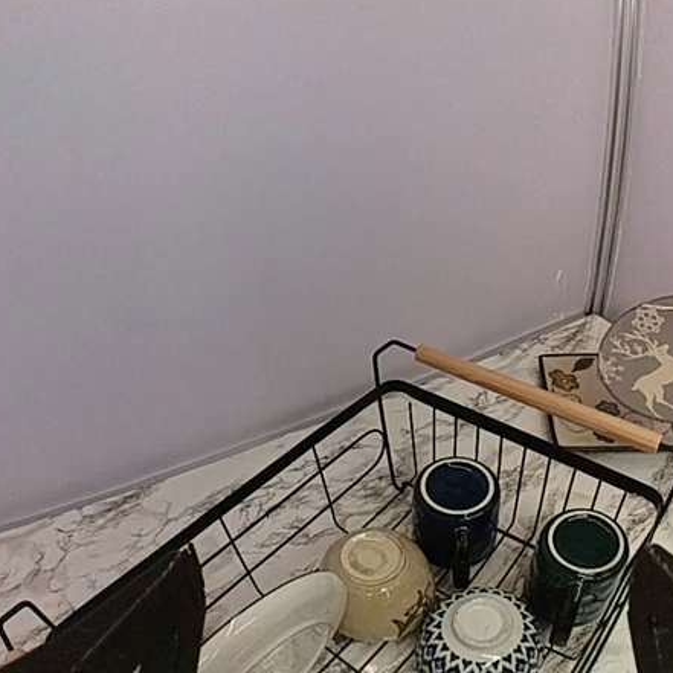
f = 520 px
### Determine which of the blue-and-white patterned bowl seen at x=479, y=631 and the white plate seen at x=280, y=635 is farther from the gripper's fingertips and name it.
The blue-and-white patterned bowl

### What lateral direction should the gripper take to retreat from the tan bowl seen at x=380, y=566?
Right

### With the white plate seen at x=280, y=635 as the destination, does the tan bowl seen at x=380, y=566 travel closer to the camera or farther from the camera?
Closer

